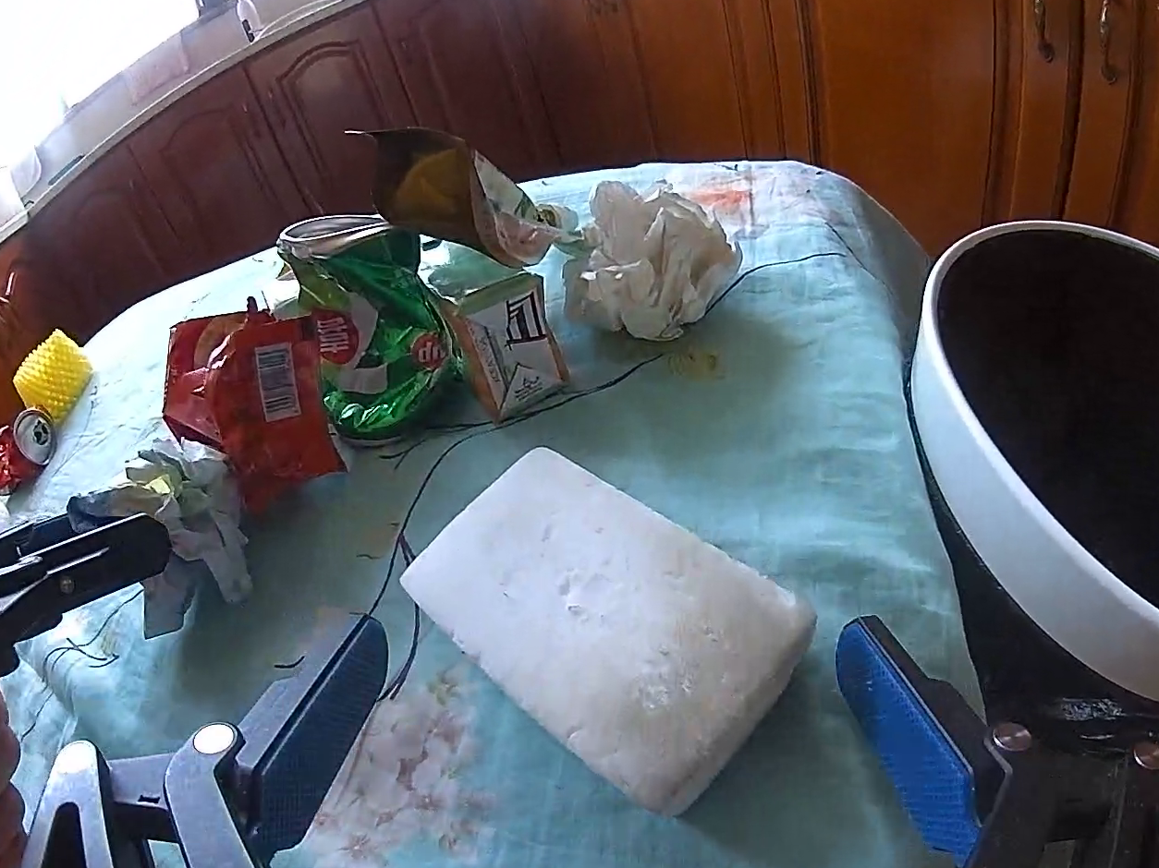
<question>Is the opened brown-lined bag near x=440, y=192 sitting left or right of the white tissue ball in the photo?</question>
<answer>left</answer>
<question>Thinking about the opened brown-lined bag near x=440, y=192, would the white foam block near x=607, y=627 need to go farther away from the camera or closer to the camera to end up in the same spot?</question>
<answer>farther</answer>
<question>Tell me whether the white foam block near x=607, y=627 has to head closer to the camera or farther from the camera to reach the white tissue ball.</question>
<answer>farther</answer>
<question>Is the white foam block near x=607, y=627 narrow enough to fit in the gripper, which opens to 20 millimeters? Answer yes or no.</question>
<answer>no</answer>
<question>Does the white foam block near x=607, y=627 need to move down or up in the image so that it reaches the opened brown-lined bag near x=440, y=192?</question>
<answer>up</answer>
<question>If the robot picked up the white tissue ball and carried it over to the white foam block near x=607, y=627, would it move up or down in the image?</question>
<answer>down</answer>
